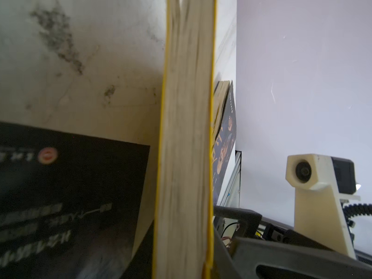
[request] What's the range from the camera to the black book at (49, 193)?
[reply] Approximately 6.4 cm.
[request] What's the distance between point (24, 42) and the black book at (49, 193)?
[reply] My estimate is 5.9 cm.
[request] What depth would a depth sensor at the camera report for point (247, 189)?
[reply] 61.6 cm or so.
[request] i need the depth for point (140, 269)
[reply] It's 5.6 cm away.
[request] which one closer to camera, point (24, 42) or point (349, 108)?
[reply] That's point (24, 42).
[request] Now find how far point (247, 189) is from point (140, 269).
[reply] ~63.2 cm
[request] How far off is point (349, 108) from point (37, 107)?
[reply] That's roughly 52.5 cm.
